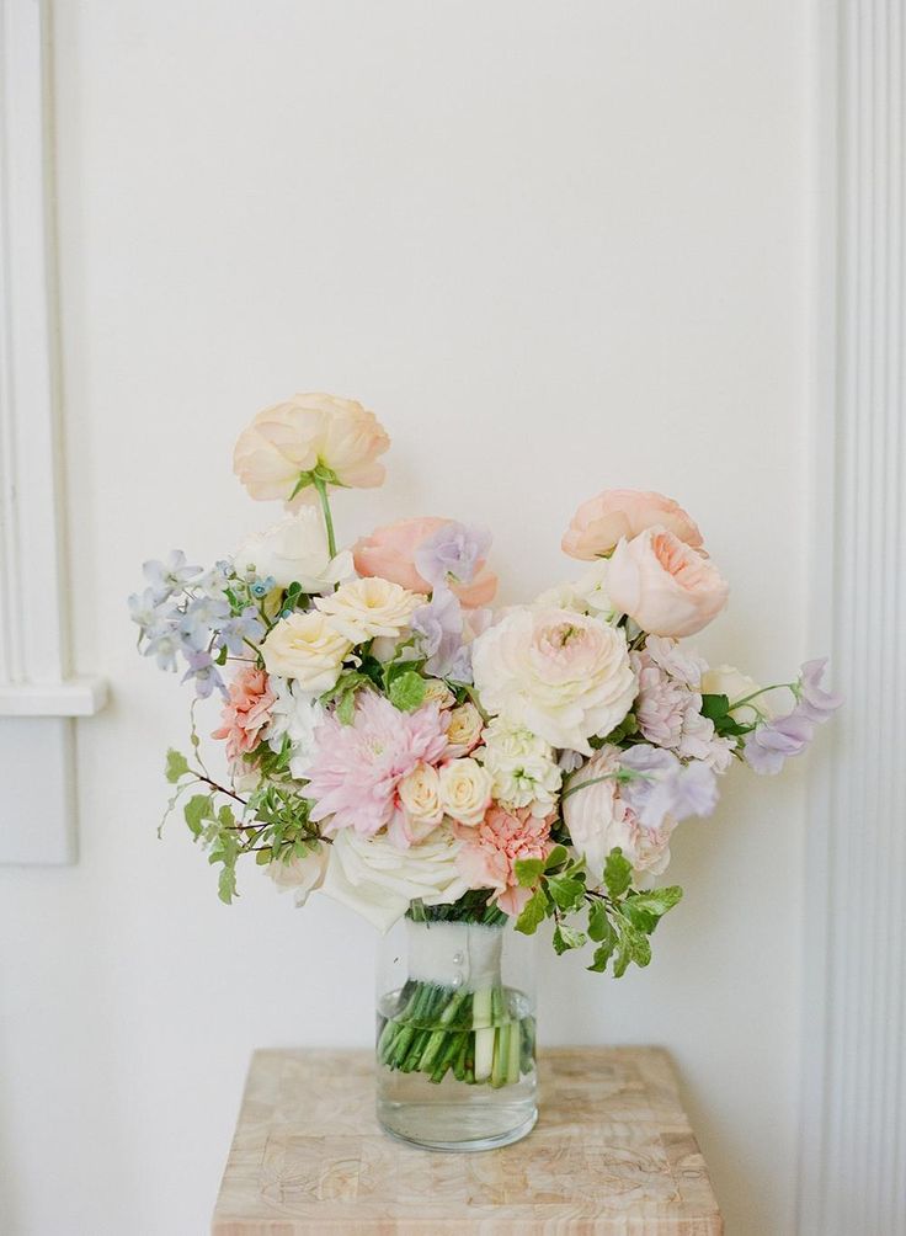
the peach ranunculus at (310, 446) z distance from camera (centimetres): 107.0
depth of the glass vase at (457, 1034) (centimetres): 106.1
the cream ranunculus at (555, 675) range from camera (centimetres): 97.0
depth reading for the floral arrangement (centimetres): 101.3
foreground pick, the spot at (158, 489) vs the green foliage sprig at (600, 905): green foliage sprig at (600, 905)
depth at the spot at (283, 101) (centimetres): 116.3
